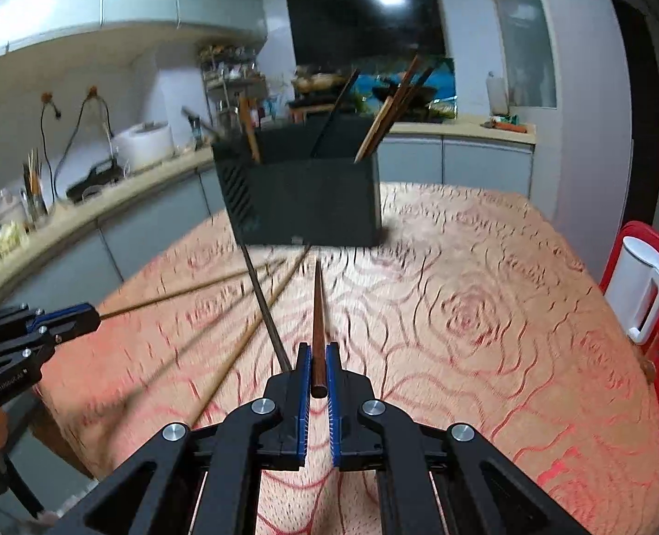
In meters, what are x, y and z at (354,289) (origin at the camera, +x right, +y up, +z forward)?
(0.026, -0.022, 0.289)

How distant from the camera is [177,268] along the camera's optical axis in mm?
382

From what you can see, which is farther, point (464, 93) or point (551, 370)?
point (464, 93)

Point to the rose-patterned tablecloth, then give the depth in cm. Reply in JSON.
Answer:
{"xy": [484, 332], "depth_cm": 21.5}

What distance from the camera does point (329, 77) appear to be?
1167 millimetres

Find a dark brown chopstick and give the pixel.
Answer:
[317,322]

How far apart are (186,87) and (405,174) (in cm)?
119.8

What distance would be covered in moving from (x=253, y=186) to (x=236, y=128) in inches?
49.67

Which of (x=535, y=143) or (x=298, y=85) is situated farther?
(x=298, y=85)

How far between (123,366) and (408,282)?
0.307 meters

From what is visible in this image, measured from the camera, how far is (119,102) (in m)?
1.001

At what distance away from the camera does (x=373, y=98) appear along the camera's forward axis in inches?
57.18

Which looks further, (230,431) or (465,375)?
(465,375)

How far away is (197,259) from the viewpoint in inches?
15.58

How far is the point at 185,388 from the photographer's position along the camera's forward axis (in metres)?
0.196

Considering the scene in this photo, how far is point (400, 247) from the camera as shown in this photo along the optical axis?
35.5 cm

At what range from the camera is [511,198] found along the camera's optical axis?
0.487 metres

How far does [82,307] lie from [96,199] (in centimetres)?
71.8

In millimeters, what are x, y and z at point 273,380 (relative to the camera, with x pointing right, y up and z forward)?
(-20, -40, 93)
